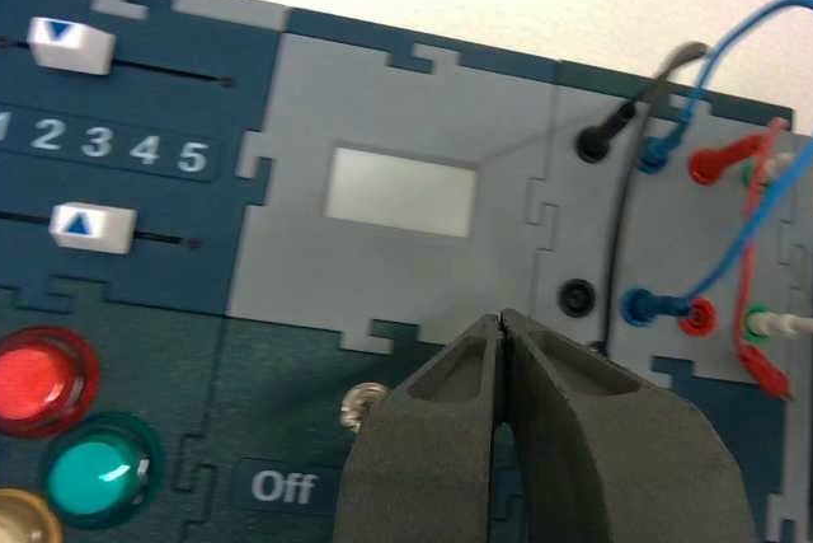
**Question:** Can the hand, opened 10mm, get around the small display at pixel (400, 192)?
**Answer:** No

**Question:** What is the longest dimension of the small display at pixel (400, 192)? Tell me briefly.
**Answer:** It's 49mm long.

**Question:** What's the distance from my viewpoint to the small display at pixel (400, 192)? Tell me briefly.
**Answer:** About 184mm.

